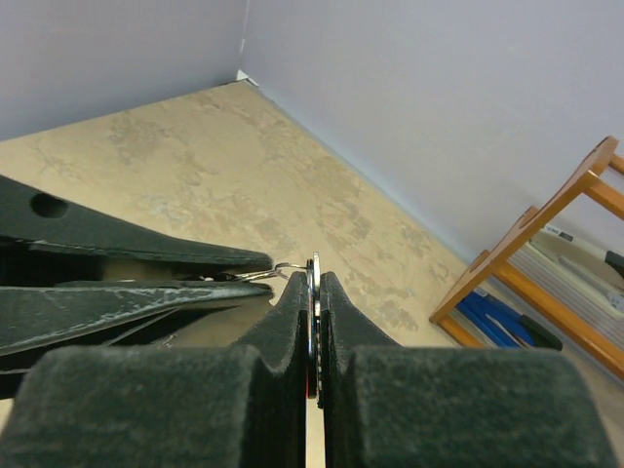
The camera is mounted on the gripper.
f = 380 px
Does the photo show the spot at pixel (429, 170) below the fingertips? No
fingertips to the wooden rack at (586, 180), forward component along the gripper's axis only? ~17.9 centimeters
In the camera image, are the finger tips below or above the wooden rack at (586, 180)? Below
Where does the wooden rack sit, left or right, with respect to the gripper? Right
